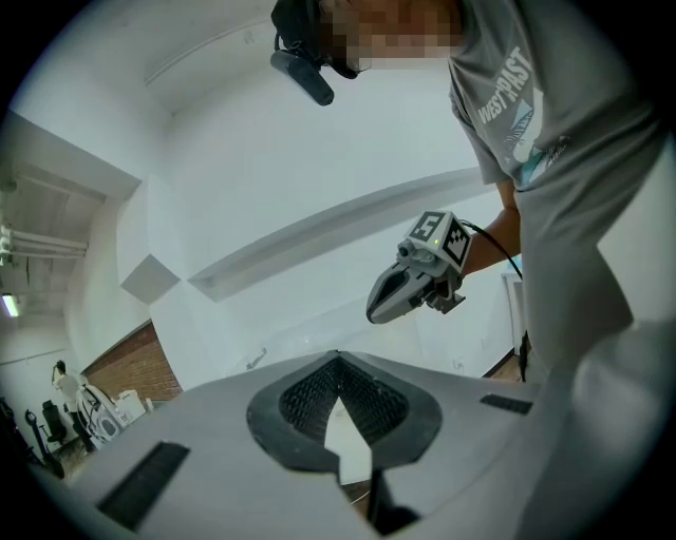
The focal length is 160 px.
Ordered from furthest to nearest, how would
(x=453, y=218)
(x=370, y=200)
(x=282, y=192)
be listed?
(x=370, y=200)
(x=282, y=192)
(x=453, y=218)

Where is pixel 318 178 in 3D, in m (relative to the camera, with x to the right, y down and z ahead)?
(-0.087, -0.404, 0.628)

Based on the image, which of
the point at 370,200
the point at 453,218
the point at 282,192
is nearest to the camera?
the point at 453,218

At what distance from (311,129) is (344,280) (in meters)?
0.77

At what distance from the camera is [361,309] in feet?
2.62

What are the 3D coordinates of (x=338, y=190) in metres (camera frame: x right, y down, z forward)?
(-0.001, -0.351, 0.639)

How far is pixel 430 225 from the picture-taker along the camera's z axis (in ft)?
0.71

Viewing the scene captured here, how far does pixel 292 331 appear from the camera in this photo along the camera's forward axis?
794mm

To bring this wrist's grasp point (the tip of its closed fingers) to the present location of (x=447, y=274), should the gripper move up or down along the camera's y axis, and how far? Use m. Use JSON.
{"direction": "up", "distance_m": 0.049}

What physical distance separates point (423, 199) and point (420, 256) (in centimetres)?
80.8

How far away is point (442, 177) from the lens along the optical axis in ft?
2.38

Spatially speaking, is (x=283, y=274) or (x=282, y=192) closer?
(x=282, y=192)

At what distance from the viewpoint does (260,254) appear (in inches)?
31.31

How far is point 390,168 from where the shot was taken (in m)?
0.64

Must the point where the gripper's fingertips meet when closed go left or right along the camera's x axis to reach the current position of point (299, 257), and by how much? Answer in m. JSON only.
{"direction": "left", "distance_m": 0.210}

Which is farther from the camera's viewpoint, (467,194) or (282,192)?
(467,194)

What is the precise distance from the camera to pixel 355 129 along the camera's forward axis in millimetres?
610

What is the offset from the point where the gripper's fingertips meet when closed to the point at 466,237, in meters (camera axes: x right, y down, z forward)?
(0.183, -0.104, 0.088)

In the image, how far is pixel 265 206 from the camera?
626 mm

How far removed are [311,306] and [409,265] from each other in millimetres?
640

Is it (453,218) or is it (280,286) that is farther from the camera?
(280,286)

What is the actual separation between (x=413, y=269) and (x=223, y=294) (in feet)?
3.12

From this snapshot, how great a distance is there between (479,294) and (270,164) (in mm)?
1390

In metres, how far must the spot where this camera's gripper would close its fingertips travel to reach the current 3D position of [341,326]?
0.72

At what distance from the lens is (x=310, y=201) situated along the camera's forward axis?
2.089 feet

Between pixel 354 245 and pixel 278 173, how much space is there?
1.645 feet

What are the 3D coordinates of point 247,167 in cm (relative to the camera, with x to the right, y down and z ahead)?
(-42.5, -49.1, 60.6)
